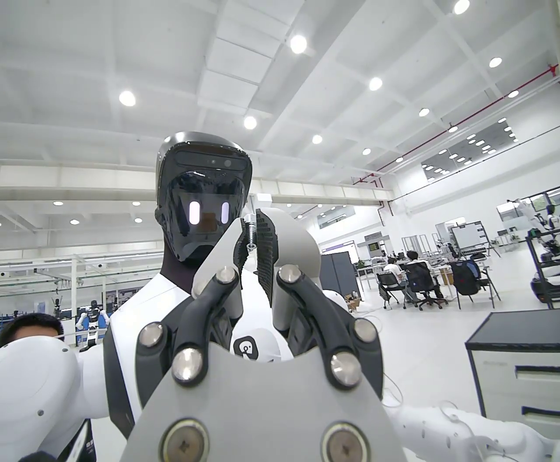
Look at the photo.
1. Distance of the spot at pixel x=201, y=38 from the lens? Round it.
267 cm
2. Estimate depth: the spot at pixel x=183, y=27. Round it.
250 cm
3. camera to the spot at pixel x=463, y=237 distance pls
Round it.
400 cm
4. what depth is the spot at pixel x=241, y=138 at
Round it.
445 cm
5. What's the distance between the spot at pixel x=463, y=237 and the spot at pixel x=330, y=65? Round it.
418 cm
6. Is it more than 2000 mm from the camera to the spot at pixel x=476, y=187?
Yes
